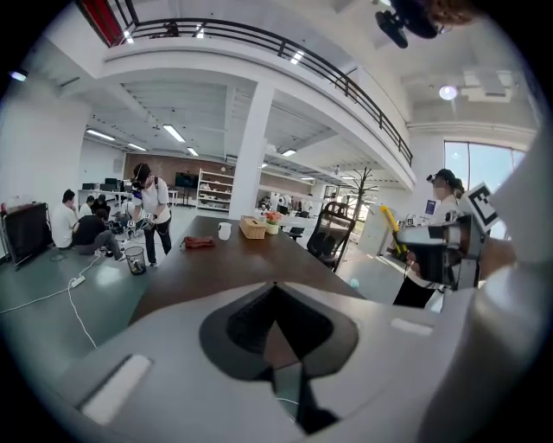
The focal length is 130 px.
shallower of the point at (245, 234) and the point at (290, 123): point at (245, 234)
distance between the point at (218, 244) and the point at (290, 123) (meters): 2.58
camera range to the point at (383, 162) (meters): 2.15
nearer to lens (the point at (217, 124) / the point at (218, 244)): point at (218, 244)
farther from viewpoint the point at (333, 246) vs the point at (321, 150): point at (321, 150)
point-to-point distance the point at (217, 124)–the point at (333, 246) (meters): 3.41
